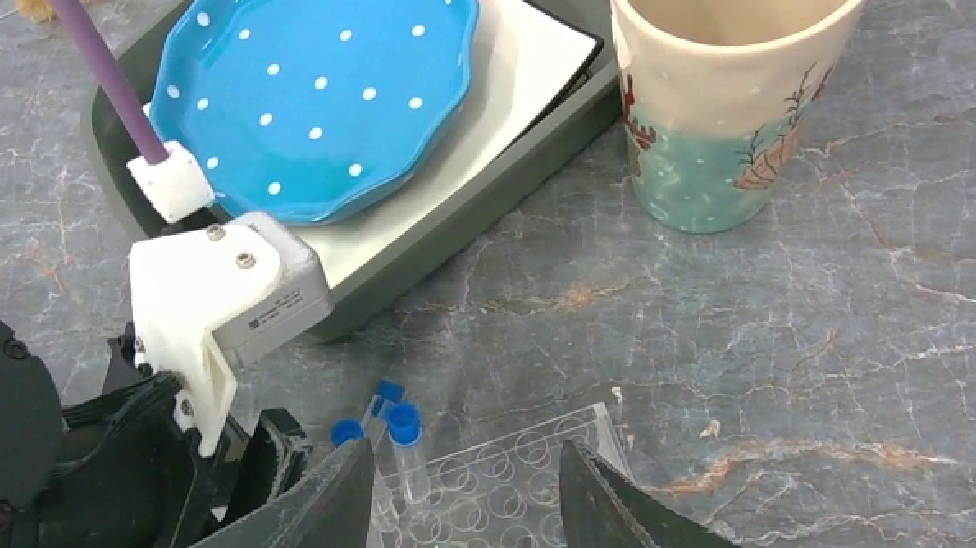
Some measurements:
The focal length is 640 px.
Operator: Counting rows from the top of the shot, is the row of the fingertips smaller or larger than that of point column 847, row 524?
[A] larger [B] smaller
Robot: B
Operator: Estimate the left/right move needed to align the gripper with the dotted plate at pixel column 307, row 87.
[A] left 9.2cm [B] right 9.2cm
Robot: A
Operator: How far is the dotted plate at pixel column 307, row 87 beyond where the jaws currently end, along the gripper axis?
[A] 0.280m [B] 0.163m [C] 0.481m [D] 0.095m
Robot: A
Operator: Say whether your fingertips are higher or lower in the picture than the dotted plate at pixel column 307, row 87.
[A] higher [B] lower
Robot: B
